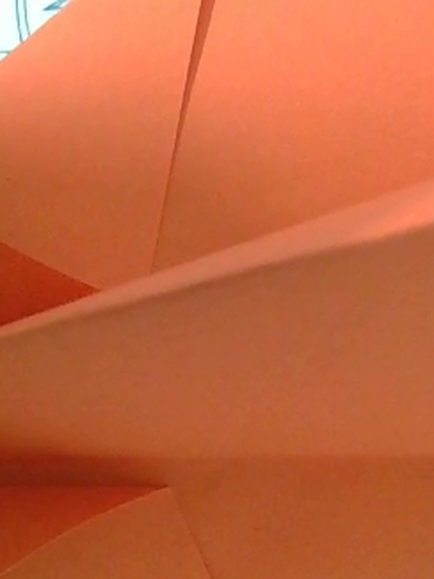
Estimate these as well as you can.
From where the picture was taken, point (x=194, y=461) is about 0.082 meters away.
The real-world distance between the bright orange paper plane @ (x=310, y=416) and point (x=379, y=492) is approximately 0.013 meters.
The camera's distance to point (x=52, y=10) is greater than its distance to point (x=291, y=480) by 0.023 meters.
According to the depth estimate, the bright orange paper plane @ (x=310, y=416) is 0.075 meters from the camera.
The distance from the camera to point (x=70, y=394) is 0.076 meters.
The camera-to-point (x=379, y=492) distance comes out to 0.077 meters.
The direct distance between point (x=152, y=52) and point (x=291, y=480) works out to 0.057 meters.
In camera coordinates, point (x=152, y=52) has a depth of 0.096 meters.
